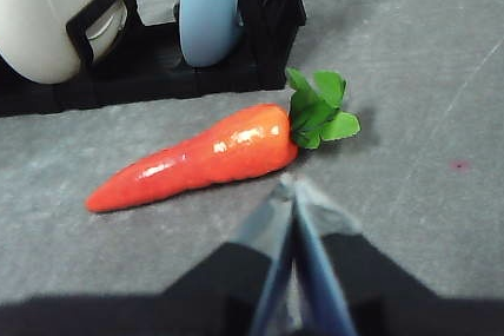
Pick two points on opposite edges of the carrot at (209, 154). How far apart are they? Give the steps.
Actual size ≈ 17.6 cm
Edges: (91, 211), (343, 91)
Apparent size = √((343 − 91)² + (211 − 91)²) = 279 px
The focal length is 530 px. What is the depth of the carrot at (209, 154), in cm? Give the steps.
Distance from the camera = focal length × actual size / apparent size = 530 × 17.6 / 279 = 33.4 cm
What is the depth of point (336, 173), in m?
0.32
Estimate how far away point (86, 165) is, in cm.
39.1
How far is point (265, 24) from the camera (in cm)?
39.8
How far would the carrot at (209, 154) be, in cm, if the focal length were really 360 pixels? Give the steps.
Distance from the camera = focal length × actual size / apparent size = 360 × 17.6 / 279 = 22.7 cm
